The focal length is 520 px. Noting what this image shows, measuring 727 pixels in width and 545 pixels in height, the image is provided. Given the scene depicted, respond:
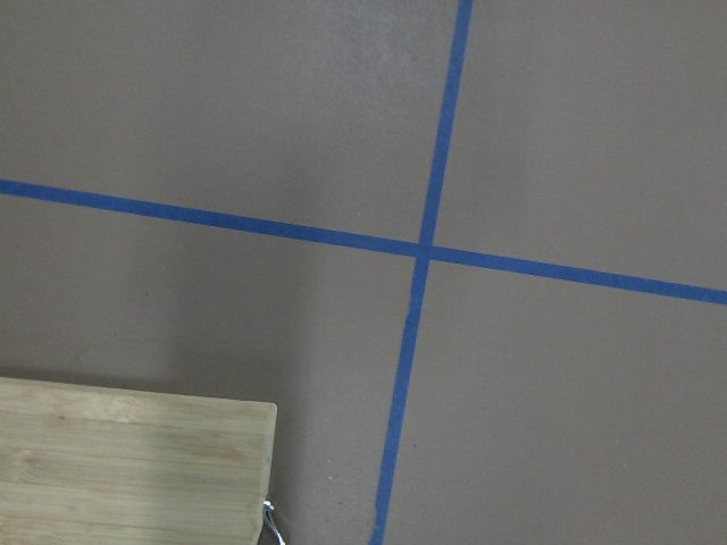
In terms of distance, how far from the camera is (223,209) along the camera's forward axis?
36.6 cm

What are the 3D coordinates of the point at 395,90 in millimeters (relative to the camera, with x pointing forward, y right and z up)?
(373, 23, 128)

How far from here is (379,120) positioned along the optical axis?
1.220ft

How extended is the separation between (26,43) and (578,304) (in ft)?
1.408

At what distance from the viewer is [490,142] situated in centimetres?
37.5

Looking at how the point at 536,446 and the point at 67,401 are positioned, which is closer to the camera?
the point at 67,401

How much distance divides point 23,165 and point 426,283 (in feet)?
0.955

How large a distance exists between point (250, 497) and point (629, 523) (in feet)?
0.881

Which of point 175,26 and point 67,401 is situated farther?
point 175,26

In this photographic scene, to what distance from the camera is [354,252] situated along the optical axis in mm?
369

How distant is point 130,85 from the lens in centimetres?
36.4

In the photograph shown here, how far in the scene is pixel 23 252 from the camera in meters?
0.359

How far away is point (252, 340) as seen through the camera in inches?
14.34

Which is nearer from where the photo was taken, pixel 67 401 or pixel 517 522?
pixel 67 401

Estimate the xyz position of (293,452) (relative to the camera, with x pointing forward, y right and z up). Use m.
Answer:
(0.364, -0.049, -0.126)

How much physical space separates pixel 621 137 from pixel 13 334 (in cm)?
45.0

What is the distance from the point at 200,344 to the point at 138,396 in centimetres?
5.1

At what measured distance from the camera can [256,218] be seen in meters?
0.367

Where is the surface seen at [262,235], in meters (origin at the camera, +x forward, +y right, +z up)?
(0.366, -0.070, 0.025)

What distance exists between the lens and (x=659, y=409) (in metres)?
0.377

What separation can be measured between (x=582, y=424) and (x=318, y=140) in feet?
0.904
